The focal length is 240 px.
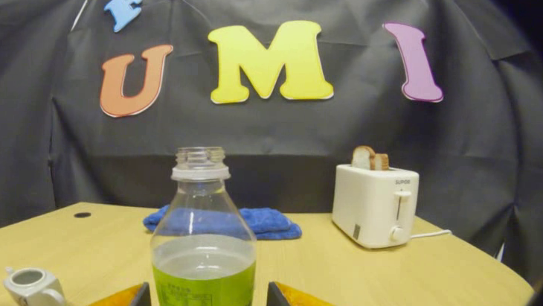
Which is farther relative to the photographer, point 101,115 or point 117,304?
point 101,115

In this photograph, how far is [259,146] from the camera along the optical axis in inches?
26.90

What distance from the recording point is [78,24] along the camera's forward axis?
2.682 ft

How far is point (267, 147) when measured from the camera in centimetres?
68.1

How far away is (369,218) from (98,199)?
3.025 ft

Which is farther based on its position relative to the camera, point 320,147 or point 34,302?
point 320,147

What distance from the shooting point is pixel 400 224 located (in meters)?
0.417

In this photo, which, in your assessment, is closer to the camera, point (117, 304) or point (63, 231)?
point (117, 304)

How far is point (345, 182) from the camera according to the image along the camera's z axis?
22.19 inches

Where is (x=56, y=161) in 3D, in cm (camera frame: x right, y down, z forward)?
(-92.5, 0.6, 73.1)

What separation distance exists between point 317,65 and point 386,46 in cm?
27.2

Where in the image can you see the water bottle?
(202,272)

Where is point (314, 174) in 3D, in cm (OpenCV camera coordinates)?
(12.5, 6.7, 68.0)

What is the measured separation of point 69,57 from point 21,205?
0.851 metres

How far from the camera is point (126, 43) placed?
772 millimetres

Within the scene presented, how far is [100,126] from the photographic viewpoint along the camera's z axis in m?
0.729

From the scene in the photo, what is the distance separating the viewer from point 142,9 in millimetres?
791

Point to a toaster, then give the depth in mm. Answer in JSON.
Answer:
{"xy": [375, 205], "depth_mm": 429}

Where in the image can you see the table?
(448, 288)

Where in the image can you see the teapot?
[35, 292]

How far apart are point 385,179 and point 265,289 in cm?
30.7
